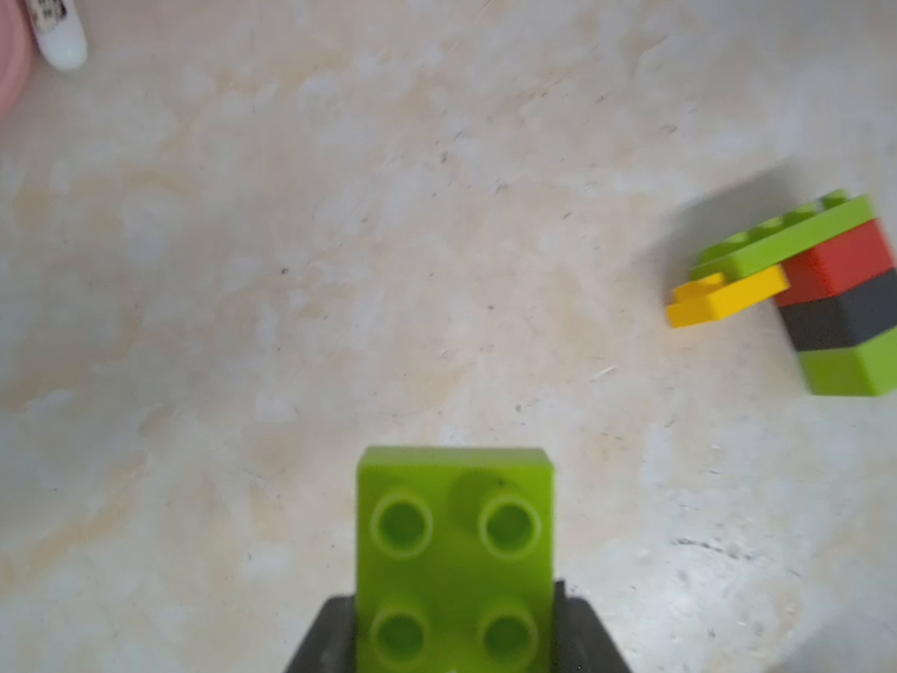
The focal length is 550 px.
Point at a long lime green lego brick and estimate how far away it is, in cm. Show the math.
Position in the image: (450, 508)
Opposite edges: (355, 605), (551, 607)
Size in the image = sqrt((551 - 355)^2 + (607 - 605)^2) = 196 px
Actual size ≈ 2.9 cm
Distance from the camera = focal length * actual size / size in the image = 550 * 2.9 / 196 = 8.1 cm
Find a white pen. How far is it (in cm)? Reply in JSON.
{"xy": [49, 3], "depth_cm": 19.6}
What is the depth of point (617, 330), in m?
0.22
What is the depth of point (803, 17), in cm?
25.4
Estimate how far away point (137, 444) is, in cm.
19.3
